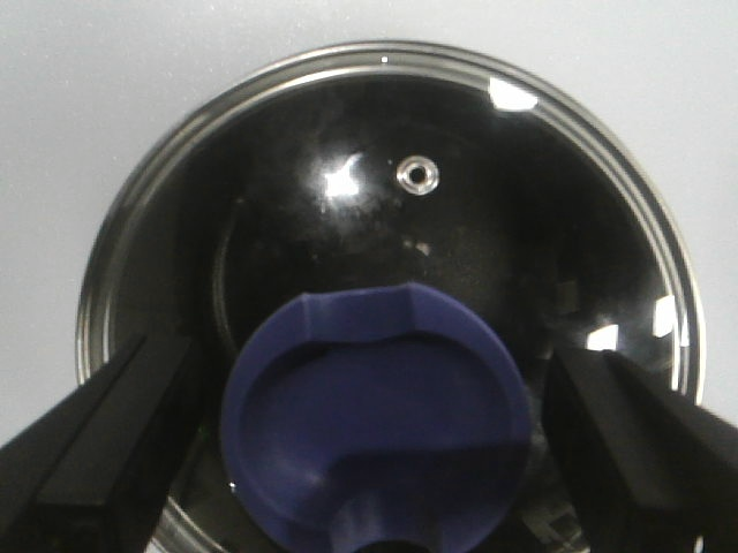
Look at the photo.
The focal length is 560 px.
Operator: Identify whichever of pixel 574,130 and pixel 8,264 lies farther from the camera.
A: pixel 574,130
B: pixel 8,264
Robot: B
Operator: Identify whichever of pixel 641,361 and pixel 54,335 lies farther from the camera.
A: pixel 54,335
B: pixel 641,361
Robot: A
Operator: Identify whichever of pixel 108,462 and pixel 49,254 lies farther from the camera.
A: pixel 49,254
B: pixel 108,462
Robot: A
Operator: Estimate the true distance between pixel 574,130 and pixel 8,264.
A: 11.6cm
B: 5.6cm
C: 24.2cm
D: 50.5cm
Robot: C
Operator: Estimate how far from the lens pixel 471,342 is.
A: 2.4cm
B: 1.2cm
C: 10.6cm
D: 5.1cm
Robot: C
